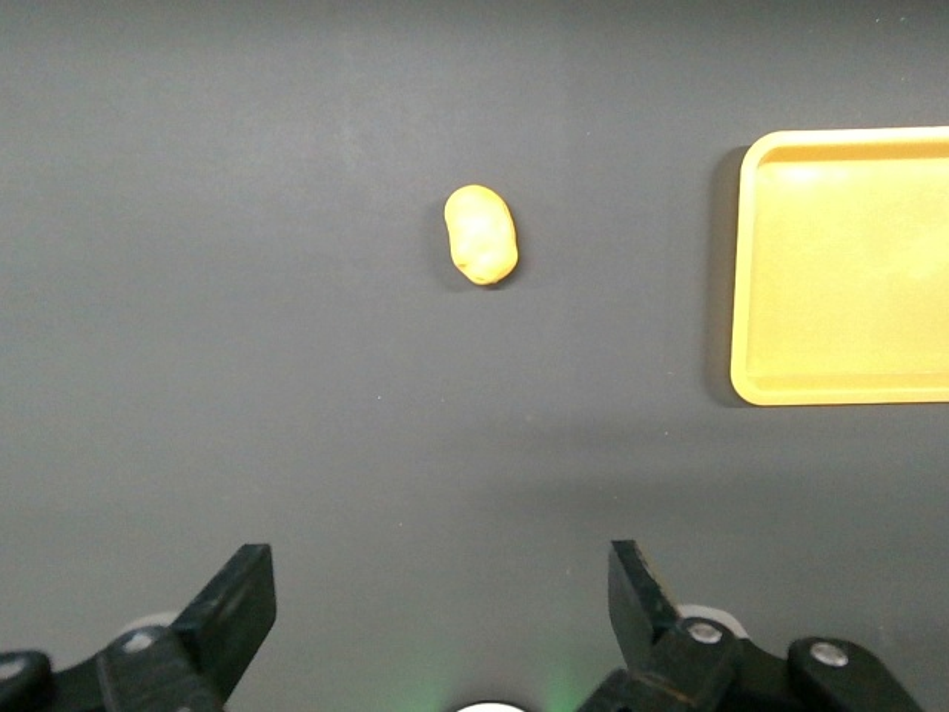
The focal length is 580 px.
Please report the distance between the lens and the potato. In inches, please. Answer: 20.9 in
Check the length of the potato. In inches, please. Answer: 3.8 in
Camera distance of the tray in inches? Answer: 22.6 in
Determine whether the potato is narrower than 1 in. Answer: no
